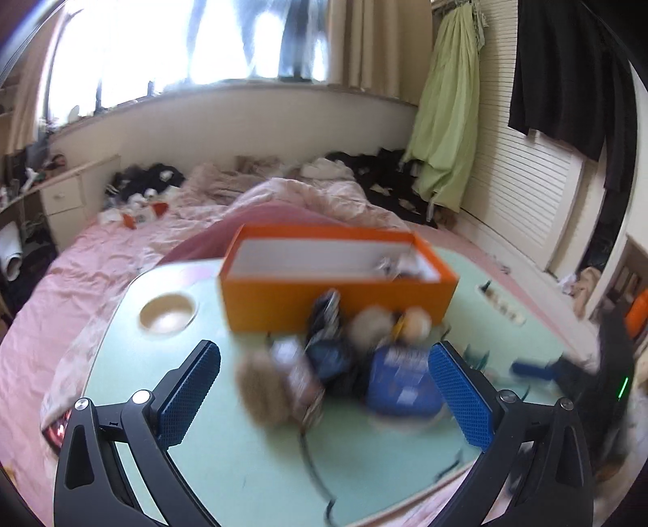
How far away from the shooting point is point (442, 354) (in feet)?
0.310

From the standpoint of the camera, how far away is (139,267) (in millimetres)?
547

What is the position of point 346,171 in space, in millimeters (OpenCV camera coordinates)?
(112, -470, 1084)

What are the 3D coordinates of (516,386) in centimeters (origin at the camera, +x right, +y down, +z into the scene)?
(21.1, 12.3, 18.5)

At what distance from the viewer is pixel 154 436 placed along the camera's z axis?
0.150 feet

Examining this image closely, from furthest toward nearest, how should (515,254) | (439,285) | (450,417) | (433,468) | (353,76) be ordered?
(353,76), (515,254), (439,285), (450,417), (433,468)

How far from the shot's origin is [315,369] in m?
0.170

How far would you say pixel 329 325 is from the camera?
7.45 inches

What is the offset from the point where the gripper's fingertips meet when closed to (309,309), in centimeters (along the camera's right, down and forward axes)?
(-1.1, -0.2, 9.2)

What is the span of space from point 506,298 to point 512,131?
82.6 centimetres

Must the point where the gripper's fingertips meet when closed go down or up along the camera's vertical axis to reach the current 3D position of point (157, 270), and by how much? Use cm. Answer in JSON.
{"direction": "up", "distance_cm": 3.8}

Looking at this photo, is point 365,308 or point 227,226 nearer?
point 365,308

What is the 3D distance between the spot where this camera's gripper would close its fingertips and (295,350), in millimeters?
53

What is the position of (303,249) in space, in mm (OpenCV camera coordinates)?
(-25, -31, 333)

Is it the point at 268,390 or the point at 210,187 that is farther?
the point at 210,187

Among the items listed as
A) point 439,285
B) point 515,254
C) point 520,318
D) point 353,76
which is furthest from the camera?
point 353,76

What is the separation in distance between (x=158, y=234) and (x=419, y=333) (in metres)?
0.811

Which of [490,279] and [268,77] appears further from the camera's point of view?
[268,77]

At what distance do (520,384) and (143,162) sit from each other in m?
1.699

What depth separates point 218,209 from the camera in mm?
824

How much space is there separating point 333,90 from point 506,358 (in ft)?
4.552

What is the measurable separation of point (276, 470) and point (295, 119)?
4.590 ft

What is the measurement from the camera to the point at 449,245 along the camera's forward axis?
894 millimetres

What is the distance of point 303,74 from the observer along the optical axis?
3.572 ft

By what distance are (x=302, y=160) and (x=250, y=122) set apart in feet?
1.192

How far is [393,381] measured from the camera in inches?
6.95

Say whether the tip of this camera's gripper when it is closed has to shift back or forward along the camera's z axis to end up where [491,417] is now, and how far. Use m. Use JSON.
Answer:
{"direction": "back", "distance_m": 0.077}
